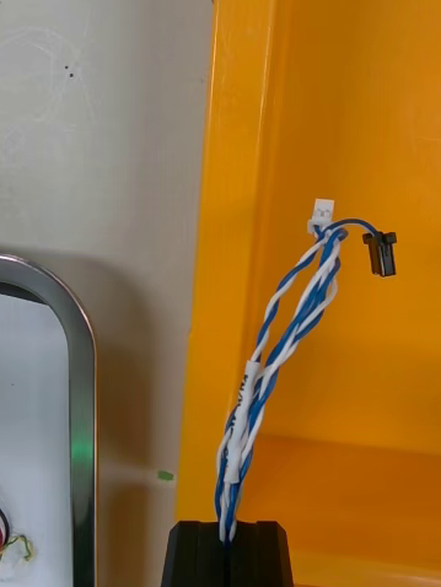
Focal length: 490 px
**From the camera, how far is point [437, 545]? Roughly is fine.**
Roughly 0.18 m from the viewpoint.

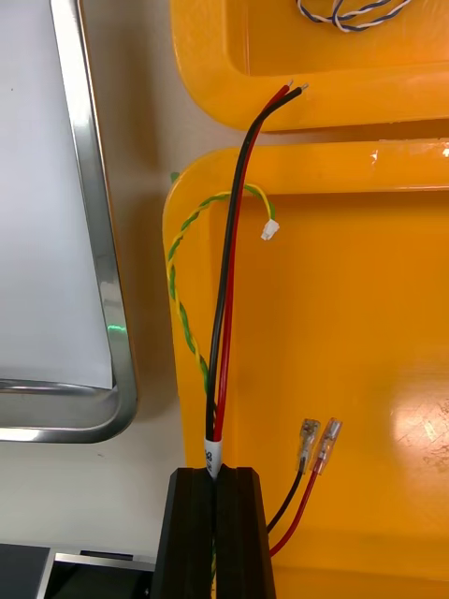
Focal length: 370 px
**From the camera, how far is point [324, 188]? Roughly is fine.**
Roughly 0.12 m from the viewpoint.

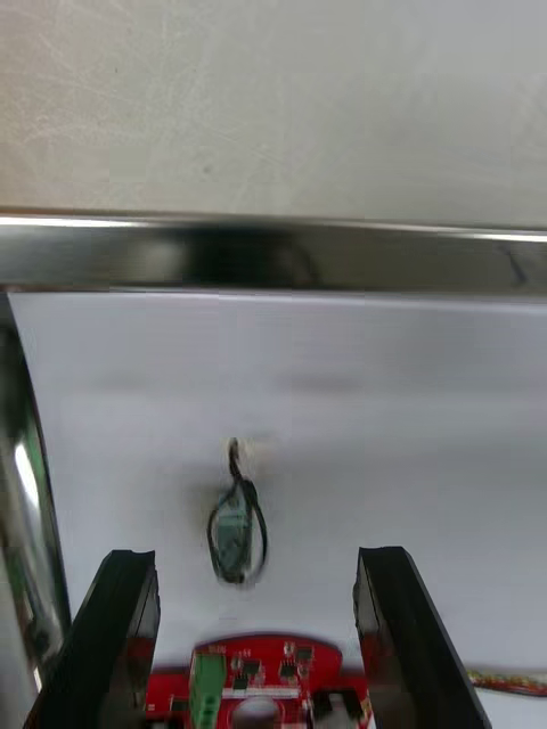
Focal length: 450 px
**From the camera, how far is point [254, 489]? Roughly is fine.**
Roughly 0.13 m from the viewpoint.

